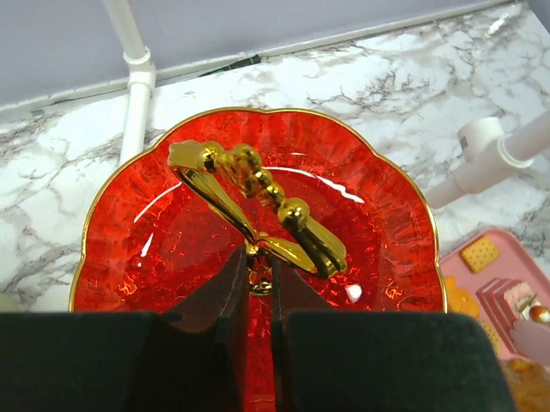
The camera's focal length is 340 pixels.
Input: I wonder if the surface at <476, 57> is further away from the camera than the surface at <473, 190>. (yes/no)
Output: Yes.
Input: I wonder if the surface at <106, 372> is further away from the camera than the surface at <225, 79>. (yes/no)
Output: No.
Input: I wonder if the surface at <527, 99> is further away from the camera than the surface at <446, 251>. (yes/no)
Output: Yes.
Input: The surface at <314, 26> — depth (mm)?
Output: 517
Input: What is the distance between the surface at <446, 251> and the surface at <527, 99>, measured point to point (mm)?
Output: 307
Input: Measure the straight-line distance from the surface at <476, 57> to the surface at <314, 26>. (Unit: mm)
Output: 275
